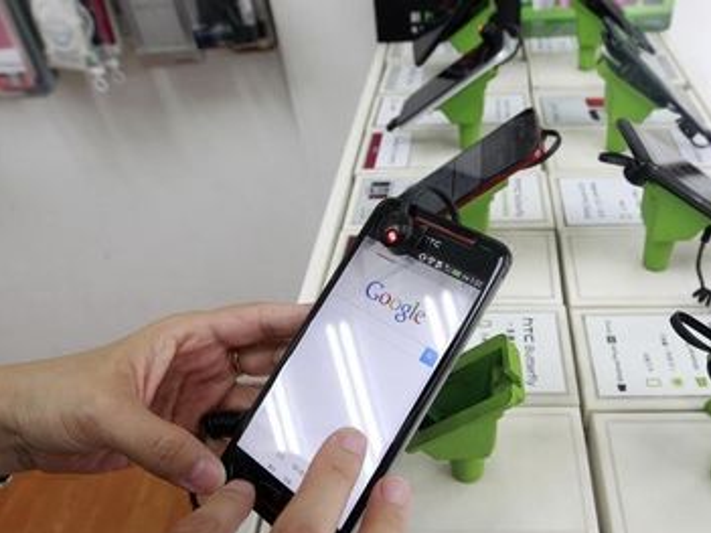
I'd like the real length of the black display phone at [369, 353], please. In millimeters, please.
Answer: approximately 155 millimeters
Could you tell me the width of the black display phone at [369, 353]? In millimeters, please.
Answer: approximately 65 millimeters
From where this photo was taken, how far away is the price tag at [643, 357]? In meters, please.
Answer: approximately 0.402 meters
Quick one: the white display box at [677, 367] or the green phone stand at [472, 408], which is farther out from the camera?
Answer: the white display box
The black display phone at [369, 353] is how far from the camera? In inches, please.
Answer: approximately 13.6 inches
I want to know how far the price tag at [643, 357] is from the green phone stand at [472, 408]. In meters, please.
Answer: approximately 0.117 meters
